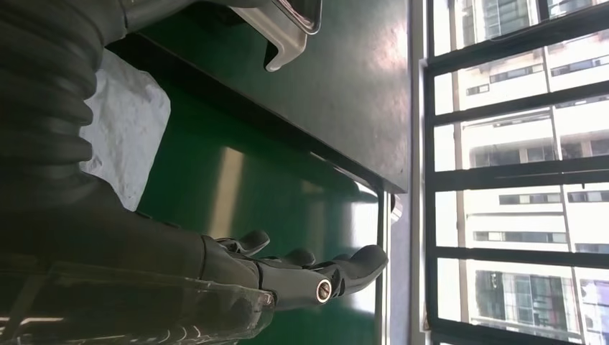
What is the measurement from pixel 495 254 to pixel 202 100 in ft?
8.460

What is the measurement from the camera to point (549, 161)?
214.8 cm

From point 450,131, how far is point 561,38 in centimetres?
94.8

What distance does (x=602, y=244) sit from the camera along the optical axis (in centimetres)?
198.8

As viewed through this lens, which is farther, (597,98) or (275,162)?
(597,98)

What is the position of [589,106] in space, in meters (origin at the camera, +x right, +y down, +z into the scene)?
(1.955, -0.476, 2.090)

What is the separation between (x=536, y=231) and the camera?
2.184m

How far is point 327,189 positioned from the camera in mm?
496

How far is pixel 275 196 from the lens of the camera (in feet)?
1.328

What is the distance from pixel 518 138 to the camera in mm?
2300

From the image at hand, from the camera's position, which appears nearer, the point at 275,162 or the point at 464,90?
the point at 275,162

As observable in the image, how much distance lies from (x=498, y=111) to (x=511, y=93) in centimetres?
16.6

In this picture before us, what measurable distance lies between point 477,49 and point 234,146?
272.9 centimetres

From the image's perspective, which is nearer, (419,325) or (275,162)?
(275,162)

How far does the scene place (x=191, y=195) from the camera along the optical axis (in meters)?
0.312

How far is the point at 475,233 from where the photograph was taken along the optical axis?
7.824 feet

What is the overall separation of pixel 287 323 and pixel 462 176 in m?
2.378

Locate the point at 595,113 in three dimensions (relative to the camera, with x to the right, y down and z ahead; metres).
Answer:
(1.973, -0.428, 2.069)

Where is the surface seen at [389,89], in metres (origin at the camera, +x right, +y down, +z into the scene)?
(0.163, -0.165, 0.584)

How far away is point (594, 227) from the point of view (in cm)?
201.9

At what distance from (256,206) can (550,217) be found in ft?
8.312
